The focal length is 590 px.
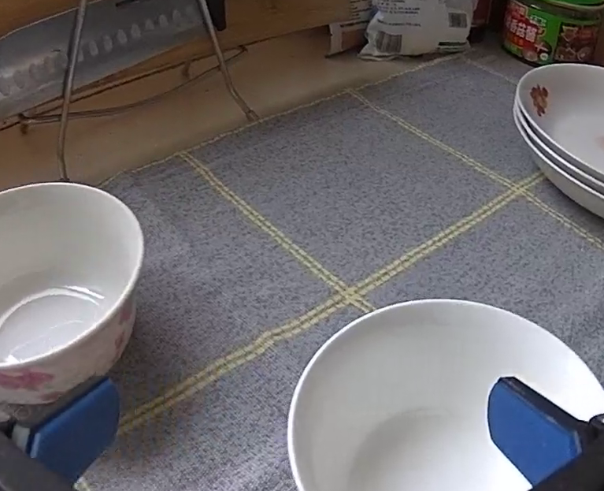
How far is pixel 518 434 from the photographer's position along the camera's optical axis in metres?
0.126

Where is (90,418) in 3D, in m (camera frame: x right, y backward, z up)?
(-0.049, -0.127, -0.041)

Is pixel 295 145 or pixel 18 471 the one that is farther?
pixel 295 145

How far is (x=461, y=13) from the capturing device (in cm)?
49.2

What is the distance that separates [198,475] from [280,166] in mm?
211

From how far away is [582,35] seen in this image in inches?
19.27

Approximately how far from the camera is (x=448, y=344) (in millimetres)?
212

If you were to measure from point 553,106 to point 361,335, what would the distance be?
28.8 cm

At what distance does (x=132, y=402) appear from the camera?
235 mm

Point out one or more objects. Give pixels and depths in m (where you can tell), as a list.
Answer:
- wire rack [73,50]
- plain white bowl [441,418]: 0.217 m
- floral bowl [21,289]: 0.267 m
- grey woven mat [311,202]: 0.342 m

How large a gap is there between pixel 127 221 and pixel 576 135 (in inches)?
12.15

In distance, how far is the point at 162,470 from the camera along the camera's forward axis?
21.2 centimetres

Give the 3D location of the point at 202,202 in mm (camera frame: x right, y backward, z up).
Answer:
(-58, -340, 25)

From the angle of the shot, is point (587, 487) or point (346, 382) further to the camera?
point (346, 382)

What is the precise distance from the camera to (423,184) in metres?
0.360

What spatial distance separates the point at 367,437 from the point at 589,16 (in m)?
0.465

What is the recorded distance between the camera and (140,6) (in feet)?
1.090

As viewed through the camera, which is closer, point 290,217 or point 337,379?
point 337,379
